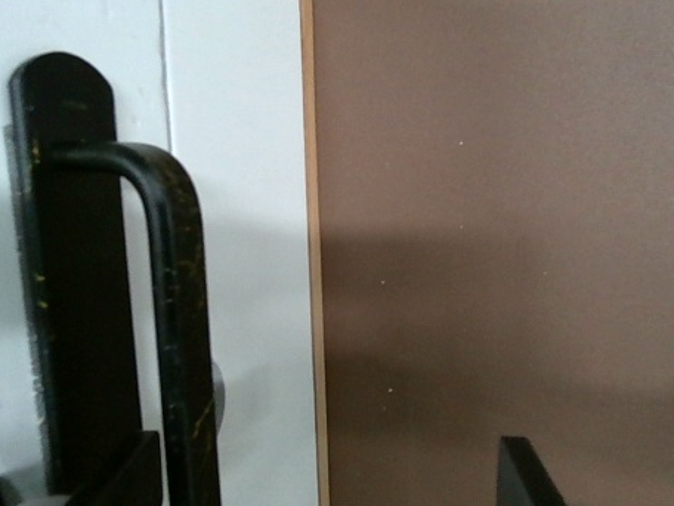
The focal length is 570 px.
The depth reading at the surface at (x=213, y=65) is 0.20 meters.
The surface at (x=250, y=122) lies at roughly 0.23 meters from the camera.
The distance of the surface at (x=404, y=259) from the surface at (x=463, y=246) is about 0.03 meters.
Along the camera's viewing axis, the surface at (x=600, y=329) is 0.25 meters out.
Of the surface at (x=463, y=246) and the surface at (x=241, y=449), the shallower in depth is the surface at (x=241, y=449).
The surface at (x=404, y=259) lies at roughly 0.28 meters from the camera.
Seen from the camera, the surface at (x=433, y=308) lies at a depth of 0.28 meters.
